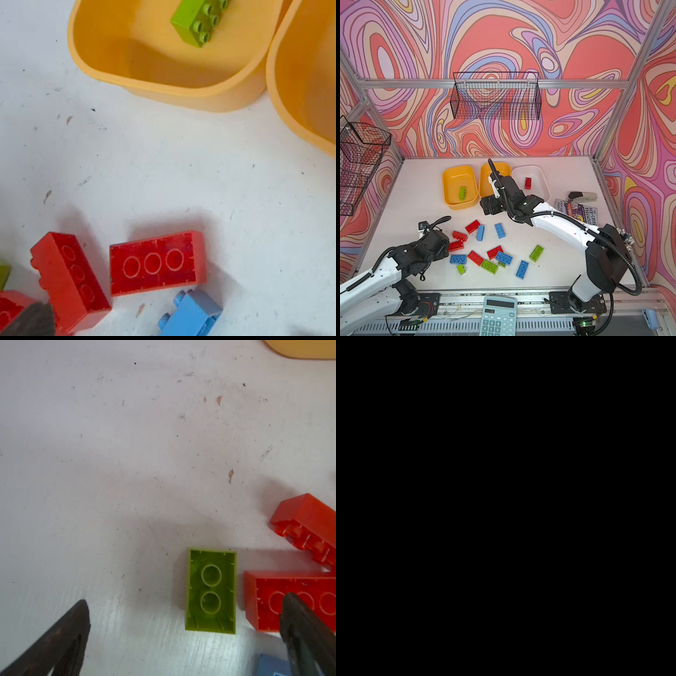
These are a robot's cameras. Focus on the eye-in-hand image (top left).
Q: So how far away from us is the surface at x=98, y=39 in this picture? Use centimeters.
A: approximately 32.4 centimeters
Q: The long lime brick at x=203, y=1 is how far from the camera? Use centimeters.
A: approximately 29.2 centimeters
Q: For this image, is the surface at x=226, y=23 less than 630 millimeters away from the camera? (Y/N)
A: Y
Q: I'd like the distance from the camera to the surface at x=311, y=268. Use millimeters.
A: approximately 261 millimeters
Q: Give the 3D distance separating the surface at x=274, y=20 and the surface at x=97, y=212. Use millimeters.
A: approximately 199 millimeters
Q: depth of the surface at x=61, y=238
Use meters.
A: approximately 0.322 meters
